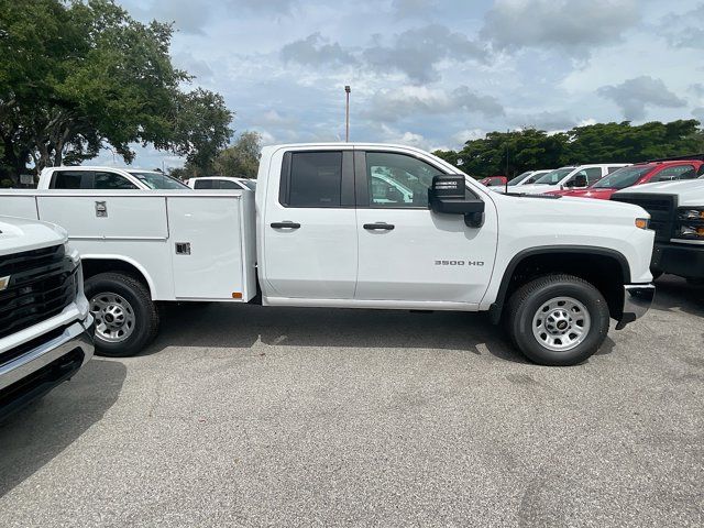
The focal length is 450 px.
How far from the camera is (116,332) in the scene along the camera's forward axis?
422cm

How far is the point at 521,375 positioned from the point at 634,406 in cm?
83

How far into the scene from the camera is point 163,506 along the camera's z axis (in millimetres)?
2355

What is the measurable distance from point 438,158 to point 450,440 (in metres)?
2.36

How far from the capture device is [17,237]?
256 cm

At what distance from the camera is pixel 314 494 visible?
2.44m

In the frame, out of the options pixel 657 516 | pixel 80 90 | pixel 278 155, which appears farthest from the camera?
pixel 80 90

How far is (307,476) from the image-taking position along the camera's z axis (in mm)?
2582

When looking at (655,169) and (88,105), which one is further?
(88,105)

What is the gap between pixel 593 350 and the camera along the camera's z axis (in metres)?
3.99

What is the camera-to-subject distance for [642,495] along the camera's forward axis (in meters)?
2.42

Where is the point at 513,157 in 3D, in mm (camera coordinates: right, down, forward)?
(12757, -8403, 35312)

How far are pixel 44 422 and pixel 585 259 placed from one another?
4.51 m

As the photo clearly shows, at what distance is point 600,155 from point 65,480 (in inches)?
1550

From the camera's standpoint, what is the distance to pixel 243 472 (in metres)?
2.62

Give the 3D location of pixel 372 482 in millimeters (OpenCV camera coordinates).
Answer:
(115, 1237, 2527)

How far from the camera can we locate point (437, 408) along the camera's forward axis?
3322mm

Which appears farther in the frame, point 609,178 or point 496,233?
point 609,178

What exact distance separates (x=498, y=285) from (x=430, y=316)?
1.63 meters

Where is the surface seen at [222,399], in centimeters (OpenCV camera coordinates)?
(-100, 105, 346)

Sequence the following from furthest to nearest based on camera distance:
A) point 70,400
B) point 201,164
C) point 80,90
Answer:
point 201,164
point 80,90
point 70,400

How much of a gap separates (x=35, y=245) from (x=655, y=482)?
3807 mm
